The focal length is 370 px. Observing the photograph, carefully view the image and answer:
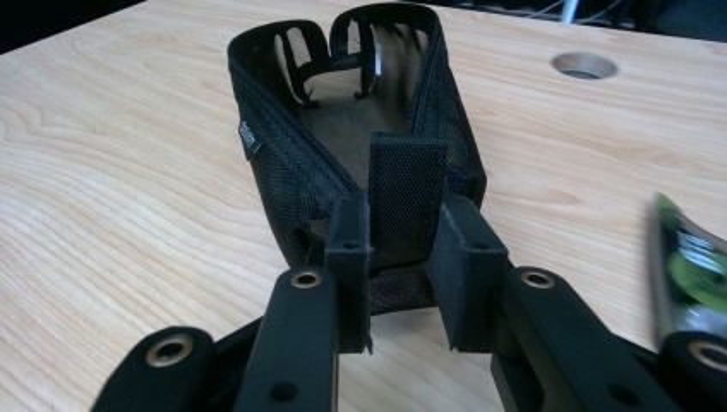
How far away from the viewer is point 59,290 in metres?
0.185

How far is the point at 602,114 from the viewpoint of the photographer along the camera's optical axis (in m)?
0.256

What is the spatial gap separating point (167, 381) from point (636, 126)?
0.295m

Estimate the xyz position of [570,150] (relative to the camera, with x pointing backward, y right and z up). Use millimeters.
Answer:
(-232, 130, 35)

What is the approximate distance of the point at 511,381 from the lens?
0.069 m

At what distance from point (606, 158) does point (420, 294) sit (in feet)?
0.561

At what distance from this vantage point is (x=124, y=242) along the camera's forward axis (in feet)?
0.669

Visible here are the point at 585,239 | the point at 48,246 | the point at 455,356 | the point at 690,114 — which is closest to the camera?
the point at 455,356

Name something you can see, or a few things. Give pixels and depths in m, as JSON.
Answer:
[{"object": "pouch", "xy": [343, 121], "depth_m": 0.264}]

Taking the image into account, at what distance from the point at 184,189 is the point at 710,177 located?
0.307m

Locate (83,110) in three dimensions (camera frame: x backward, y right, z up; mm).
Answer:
(-311, -235, 80)

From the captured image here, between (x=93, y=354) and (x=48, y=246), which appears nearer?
(x=93, y=354)

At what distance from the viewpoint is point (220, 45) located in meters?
0.388

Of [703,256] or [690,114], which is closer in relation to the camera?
[703,256]

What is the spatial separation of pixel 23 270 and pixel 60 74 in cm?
26.5

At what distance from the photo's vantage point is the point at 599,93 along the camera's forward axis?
275 mm

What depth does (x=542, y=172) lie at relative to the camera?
22.0 cm

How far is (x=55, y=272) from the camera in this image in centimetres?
19.3
